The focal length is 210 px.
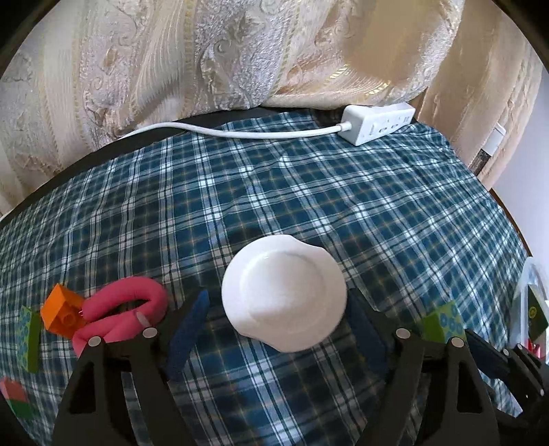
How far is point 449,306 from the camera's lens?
9.5cm

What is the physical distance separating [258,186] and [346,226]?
0.257ft

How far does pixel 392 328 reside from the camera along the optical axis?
7.1 centimetres

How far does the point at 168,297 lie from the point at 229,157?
0.141 meters

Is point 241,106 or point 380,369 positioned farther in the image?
point 241,106

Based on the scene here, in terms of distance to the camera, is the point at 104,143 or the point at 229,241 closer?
the point at 229,241

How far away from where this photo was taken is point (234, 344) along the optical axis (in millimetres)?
107

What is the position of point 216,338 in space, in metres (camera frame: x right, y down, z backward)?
(-0.034, 0.061, -0.108)

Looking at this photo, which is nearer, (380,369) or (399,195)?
(380,369)

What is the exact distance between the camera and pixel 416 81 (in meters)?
0.155

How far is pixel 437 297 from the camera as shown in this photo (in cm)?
12.5

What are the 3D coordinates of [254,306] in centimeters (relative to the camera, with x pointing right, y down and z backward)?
(-1.0, 3.5, -9.7)

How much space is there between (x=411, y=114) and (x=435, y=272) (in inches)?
11.17

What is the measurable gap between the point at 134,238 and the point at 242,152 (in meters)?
0.131

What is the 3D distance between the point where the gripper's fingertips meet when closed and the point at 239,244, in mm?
38

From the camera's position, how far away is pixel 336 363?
0.336 ft

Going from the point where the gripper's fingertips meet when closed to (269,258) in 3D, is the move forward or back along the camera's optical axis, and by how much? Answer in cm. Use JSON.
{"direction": "back", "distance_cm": 2.0}

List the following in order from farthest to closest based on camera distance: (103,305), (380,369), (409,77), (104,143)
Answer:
(104,143) → (409,77) → (103,305) → (380,369)

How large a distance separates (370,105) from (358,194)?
5.14 inches

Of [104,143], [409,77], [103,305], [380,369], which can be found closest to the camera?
[380,369]

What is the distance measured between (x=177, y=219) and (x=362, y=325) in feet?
0.473

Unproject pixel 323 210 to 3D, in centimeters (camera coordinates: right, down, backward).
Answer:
(3.9, -1.7, -16.5)

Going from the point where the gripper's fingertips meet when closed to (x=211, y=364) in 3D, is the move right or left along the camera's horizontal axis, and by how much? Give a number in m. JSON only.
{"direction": "left", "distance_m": 0.036}

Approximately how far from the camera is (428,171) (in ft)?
0.712

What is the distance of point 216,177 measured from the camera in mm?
178

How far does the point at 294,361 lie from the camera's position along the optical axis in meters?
0.103

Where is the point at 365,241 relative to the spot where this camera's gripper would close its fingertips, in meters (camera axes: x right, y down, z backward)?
(0.069, -0.028, -0.020)
